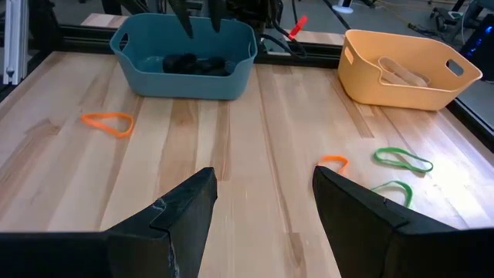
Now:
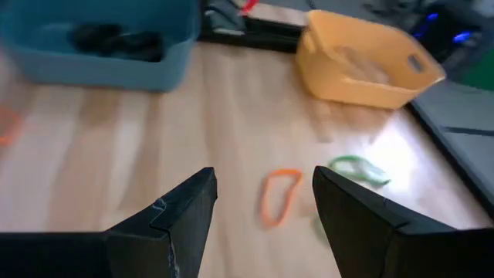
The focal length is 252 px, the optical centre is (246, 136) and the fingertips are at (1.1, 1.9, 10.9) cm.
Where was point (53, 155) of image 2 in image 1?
[156, 145]
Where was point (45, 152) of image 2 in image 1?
[151, 143]
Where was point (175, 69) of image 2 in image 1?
[238, 82]
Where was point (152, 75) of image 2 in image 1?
[221, 87]
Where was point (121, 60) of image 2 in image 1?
[198, 76]
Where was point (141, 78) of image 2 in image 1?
[215, 89]
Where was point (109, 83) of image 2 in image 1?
[190, 95]
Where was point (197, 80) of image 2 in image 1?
[255, 92]
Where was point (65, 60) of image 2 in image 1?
[159, 77]
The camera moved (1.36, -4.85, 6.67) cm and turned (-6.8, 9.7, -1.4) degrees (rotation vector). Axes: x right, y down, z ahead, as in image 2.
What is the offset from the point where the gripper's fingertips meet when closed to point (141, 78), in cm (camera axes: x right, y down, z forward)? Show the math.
In image 1: (215, 89)
Lens distortion: small
With the camera's turn undone = (215, 89) rotated by (6.8, -9.7, 1.4) degrees = (170, 53)
Parallax in x = 170 - 141 = 29 px
Pixels from centre = 170 - 246 = -76 px
Depth = (focal length × move right - pixels from centre × move ahead) / parallax = (252 × 1.36 - (-76) × 6.67) / 29 = (342.72 - (-506.92)) / 29 = 849.64 / 29 = 29.3 cm
Right of the camera = (x - centre x) × depth / focal length = (141 - 246) × 29.3 / 252 = -12.2 cm
Down from the camera = (y - centre y) × depth / focal length = (78 - 136) × 29.3 / 252 = -6.7 cm
From the fingertips = (right, down, depth) - fingertips = (-12.2, -6.7, 29.3) - (1.1, 1.9, 10.9) = (-13.3, -8.6, 18.4) cm
Is that point where the fingertips would close? no
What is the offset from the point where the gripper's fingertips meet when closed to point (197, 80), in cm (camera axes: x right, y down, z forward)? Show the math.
In image 1: (255, 92)
Lens distortion: small
With the camera's turn undone = (255, 92) rotated by (6.8, -9.7, 1.4) degrees = (213, 60)
Parallax in y = 60 - 80 = -20 px
Pixels from centre = 60 - 136 = -76 px
Depth = (focal length × move down - pixels from centre × move ahead) / parallax = (252 × (-4.85) - (-76) × 6.67) / (-20) = (-1222.2 - (-506.92)) / (-20) = -715.28 / (-20) = 35.8 cm
Right of the camera = (x - centre x) × depth / focal length = (197 - 246) × 35.8 / 252 = -7.0 cm
Down from the camera = (y - centre y) × depth / focal length = (80 - 136) × 35.8 / 252 = -8.0 cm
From the fingertips = (right, down, depth) - fingertips = (-7.0, -8.0, 35.8) - (1.1, 1.9, 10.9) = (-8.1, -9.9, 24.9) cm
Is that point where the fingertips would close? no
